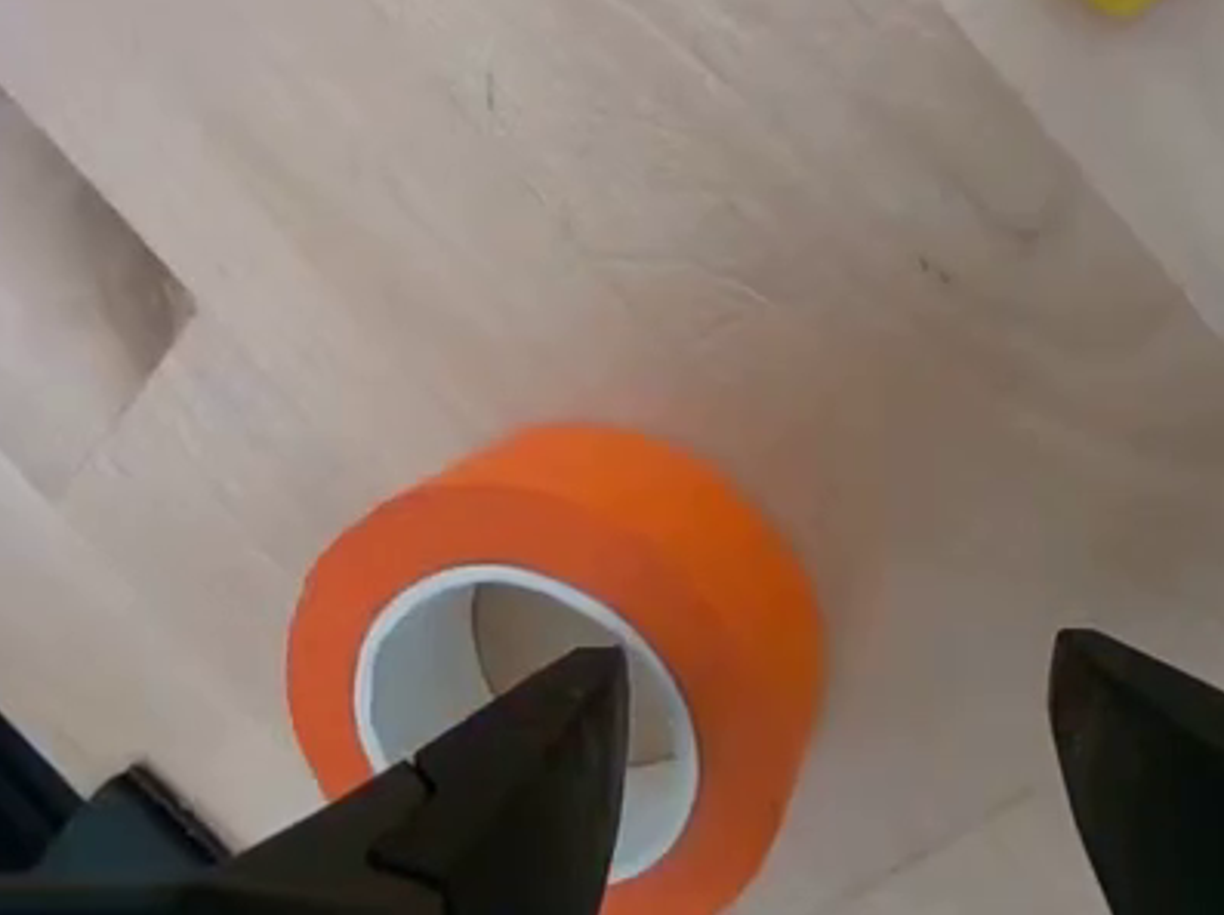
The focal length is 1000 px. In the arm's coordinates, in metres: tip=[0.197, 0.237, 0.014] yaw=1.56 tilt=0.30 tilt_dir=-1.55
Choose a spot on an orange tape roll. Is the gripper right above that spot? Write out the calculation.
Orange tape roll: at (753, 626)
Going straight down, the gripper lands at: (866, 602)
Gap right in the picture ~ -0.009 m
Gap up in the picture ~ 0.005 m, after correcting for the viewing angle (in raw pixels, the point is below the landing spot)
Picture right, in the arm's axes = (cos(yaw), sin(yaw)) = (cos(1.56), sin(1.56)) = (0.011, 1.000)
Picture up, in the arm's axes = (-sin(yaw), cos(yaw)) = (-1.000, 0.011)
Move = gap right * picture right + gap up * picture up = -0.009 * (0.011, 1.000) + 0.005 * (-1.000, 0.011) = (-0.005, -0.009) m
New position = tip + move = (0.197, 0.237) + (-0.005, -0.009) = (0.192, 0.228) m
Distance to move = sqrt((-0.005)**2 + (-0.009)**2) = 0.010 m
Lined up (within 0.02 m)? 0.010 < 0.02, so yes
